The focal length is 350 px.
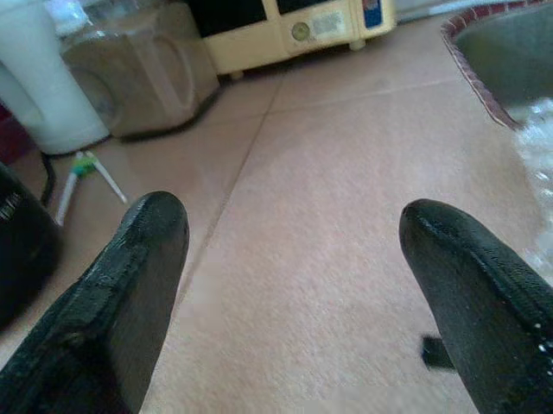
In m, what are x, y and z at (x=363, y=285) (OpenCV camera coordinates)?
(0.040, 0.039, 0.168)

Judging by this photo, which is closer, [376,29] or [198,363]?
[198,363]

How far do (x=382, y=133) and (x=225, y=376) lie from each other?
20.4cm

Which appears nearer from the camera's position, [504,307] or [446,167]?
[504,307]

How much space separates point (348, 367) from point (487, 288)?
0.297ft

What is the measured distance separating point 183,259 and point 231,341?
3.30 inches

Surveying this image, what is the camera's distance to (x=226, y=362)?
0.516 ft

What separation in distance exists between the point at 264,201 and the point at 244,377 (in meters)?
0.12

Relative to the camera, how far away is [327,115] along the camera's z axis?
320mm

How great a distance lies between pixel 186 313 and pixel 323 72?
1.037 ft

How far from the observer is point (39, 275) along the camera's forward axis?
23.3cm

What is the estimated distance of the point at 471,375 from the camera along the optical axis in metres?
0.07

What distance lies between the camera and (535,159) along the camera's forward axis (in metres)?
0.16

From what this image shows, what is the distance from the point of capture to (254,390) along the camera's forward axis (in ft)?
0.47

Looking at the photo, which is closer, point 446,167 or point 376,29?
point 446,167

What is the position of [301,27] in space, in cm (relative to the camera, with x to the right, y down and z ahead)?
(2.3, -19.6, 38.2)

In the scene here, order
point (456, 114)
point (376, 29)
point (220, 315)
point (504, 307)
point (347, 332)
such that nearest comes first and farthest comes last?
point (504, 307), point (347, 332), point (220, 315), point (456, 114), point (376, 29)

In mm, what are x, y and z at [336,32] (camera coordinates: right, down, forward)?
(61, -191, 382)

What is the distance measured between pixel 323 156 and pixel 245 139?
3.56 inches

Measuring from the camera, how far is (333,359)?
145 mm

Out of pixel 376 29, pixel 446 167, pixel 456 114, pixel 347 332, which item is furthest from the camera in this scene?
pixel 376 29

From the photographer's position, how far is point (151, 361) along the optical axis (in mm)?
74

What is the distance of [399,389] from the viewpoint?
0.420ft
